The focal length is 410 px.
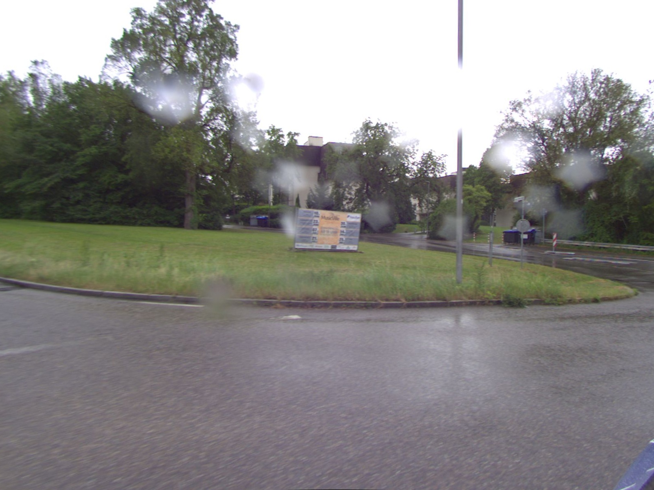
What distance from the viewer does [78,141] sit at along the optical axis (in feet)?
140

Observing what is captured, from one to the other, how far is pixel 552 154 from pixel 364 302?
32.4 m

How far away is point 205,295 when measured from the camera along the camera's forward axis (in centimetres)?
799

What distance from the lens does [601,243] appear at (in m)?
31.5

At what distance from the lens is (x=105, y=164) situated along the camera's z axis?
4118cm

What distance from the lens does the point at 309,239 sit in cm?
1846

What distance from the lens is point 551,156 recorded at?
35.3 m

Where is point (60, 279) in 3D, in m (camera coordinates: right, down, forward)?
(-5.75, 0.72, 8.94)

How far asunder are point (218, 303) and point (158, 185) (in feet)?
122

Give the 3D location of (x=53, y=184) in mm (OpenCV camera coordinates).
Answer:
(-26595, -5687, 40146)

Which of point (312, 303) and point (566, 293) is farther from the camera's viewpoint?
point (566, 293)

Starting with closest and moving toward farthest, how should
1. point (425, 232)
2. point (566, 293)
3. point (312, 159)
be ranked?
1. point (566, 293)
2. point (425, 232)
3. point (312, 159)

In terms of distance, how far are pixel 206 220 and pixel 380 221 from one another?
20822 mm

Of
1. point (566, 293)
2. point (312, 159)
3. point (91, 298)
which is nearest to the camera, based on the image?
point (91, 298)

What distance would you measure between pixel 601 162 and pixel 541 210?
895cm

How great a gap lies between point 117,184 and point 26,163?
813 cm

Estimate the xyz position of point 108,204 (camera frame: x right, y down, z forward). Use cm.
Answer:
(-2132, -382, 4025)

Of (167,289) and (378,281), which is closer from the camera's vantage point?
(167,289)

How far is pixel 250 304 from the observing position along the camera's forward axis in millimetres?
7700

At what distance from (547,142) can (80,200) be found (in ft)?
148

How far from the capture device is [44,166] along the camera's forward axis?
40.9 meters

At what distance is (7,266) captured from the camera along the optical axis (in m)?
10.1

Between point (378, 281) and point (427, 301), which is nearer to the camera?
point (427, 301)
